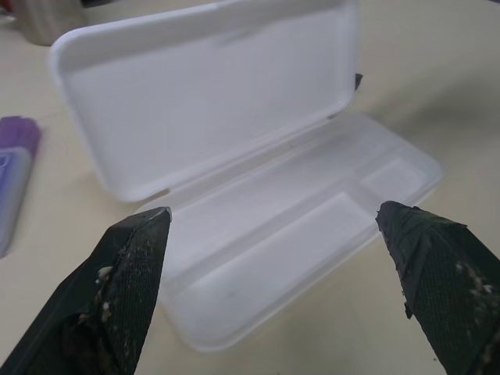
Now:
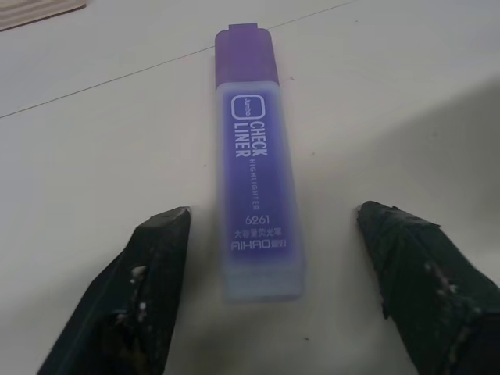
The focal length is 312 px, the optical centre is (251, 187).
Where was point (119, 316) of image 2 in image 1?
on the gripper
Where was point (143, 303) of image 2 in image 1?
on the gripper
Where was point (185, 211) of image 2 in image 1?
on the gripper
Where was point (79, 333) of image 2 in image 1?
on the gripper
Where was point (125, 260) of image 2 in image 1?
on the gripper
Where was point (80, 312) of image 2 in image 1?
on the gripper
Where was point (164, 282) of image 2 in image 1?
on the gripper
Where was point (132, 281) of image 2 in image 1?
on the gripper
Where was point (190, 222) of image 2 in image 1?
on the gripper
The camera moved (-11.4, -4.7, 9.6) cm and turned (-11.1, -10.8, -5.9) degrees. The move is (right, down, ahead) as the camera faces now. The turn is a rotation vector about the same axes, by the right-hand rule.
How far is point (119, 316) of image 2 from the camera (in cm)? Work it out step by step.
In image 1: it moves with the camera, so can't triangulate
Depth by eye ≈ 5.9 cm
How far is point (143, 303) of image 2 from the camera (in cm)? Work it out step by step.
In image 1: it moves with the camera, so can't triangulate
Depth by eye ≈ 6.3 cm
